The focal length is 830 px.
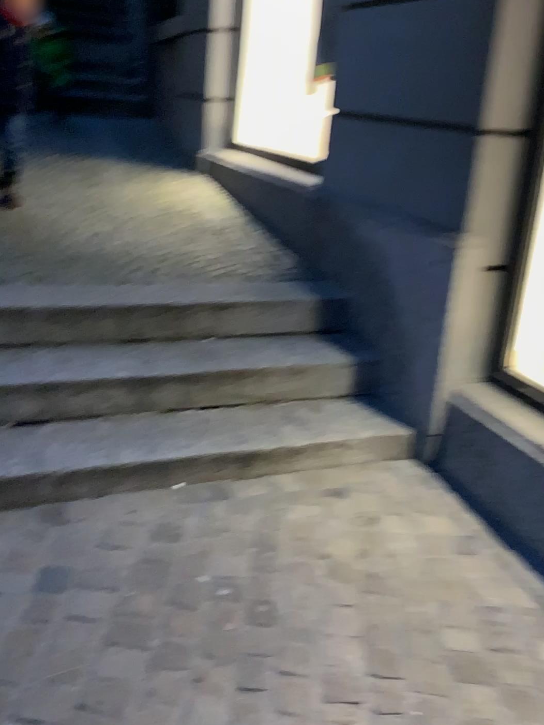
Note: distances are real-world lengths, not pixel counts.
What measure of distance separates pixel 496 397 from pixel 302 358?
66 centimetres

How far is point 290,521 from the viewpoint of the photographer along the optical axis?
7.86ft

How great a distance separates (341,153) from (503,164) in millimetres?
543

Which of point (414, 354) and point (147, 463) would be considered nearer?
point (147, 463)

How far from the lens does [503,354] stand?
2.72 metres

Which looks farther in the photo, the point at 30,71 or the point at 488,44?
the point at 30,71

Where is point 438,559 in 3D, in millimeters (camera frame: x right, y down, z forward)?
(444, 528, 2257)

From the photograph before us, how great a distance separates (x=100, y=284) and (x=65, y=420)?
585 millimetres

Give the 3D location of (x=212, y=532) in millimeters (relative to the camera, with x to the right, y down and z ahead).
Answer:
(-163, 470, 2303)

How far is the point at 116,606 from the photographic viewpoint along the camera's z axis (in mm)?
1969

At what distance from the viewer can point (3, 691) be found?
168 cm

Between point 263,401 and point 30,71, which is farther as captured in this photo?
point 30,71

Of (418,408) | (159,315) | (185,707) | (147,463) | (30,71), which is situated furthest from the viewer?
(30,71)

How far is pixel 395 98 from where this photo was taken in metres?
2.70

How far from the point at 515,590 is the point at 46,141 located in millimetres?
2988

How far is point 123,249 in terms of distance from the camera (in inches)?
147

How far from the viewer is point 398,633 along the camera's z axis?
77.3 inches

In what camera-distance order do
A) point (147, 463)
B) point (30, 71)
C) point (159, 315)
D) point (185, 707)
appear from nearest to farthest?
point (185, 707)
point (147, 463)
point (159, 315)
point (30, 71)

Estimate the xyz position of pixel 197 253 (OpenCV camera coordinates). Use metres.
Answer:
(-0.34, -0.50, 3.73)

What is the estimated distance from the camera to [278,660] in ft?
6.05

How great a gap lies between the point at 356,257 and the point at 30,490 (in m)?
1.27

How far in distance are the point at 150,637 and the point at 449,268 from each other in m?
1.50

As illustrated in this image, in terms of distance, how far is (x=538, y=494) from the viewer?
2.26 metres
